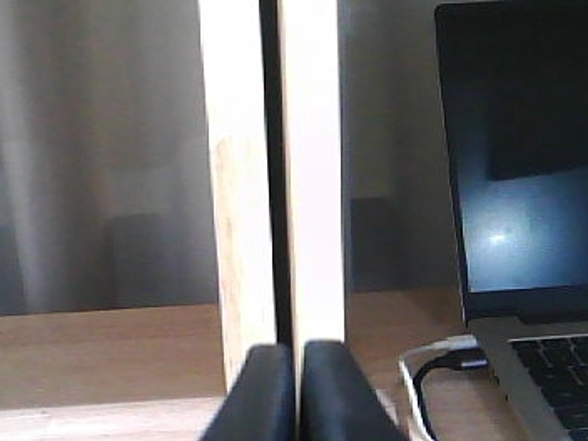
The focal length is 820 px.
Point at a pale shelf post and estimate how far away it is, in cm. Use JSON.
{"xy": [223, 62], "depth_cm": 24.8}
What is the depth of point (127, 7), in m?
0.63
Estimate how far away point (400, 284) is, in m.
0.69
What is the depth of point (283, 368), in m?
0.10
